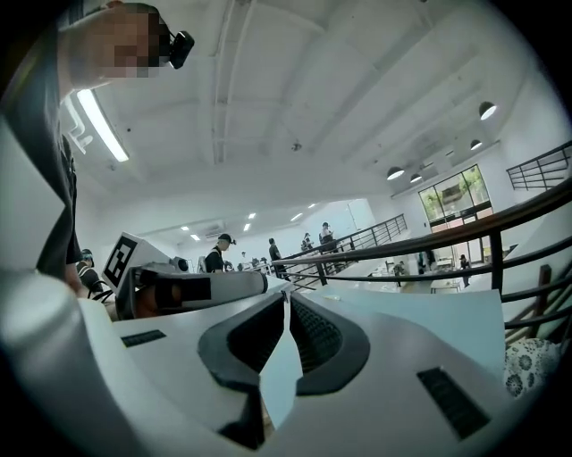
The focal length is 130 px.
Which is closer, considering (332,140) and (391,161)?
(332,140)

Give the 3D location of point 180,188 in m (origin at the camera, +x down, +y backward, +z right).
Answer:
(-0.827, -2.422, -2.261)

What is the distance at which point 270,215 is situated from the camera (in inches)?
232.09

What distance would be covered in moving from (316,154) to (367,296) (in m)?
4.148

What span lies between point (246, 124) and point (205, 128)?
80.9 cm

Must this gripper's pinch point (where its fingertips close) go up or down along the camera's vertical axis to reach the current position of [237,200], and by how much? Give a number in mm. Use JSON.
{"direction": "up", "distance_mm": 654}

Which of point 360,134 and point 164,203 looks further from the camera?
point 360,134

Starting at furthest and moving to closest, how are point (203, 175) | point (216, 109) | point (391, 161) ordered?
point (391, 161) > point (203, 175) > point (216, 109)

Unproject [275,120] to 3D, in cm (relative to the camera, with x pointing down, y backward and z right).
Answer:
(-222.0, -238.2, -18.9)

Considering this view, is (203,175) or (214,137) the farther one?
(203,175)

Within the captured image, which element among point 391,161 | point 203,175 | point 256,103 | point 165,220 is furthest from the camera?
point 391,161

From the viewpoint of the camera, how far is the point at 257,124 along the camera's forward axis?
234.1 centimetres

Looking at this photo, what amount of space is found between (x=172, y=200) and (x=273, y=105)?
2.783 meters

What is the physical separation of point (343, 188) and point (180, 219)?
15.412 feet

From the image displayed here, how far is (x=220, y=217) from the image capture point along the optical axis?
270.1cm

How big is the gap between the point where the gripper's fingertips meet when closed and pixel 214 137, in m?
2.978

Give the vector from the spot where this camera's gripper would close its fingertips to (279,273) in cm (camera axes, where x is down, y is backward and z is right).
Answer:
(89.8, -254.3, -10.5)

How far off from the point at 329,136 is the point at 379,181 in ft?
12.234

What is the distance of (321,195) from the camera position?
3.875 m

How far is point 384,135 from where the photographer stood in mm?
3078

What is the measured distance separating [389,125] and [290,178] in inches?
131.31

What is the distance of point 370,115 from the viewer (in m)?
2.526

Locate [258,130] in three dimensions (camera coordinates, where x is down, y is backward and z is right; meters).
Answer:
(-2.070, -2.503, -0.559)

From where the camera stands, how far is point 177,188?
7.864 ft

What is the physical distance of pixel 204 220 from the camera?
2.553 m

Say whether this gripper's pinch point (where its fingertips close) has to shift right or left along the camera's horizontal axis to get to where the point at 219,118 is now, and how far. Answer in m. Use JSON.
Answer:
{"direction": "left", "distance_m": 1.087}

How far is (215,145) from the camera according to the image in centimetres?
230.8
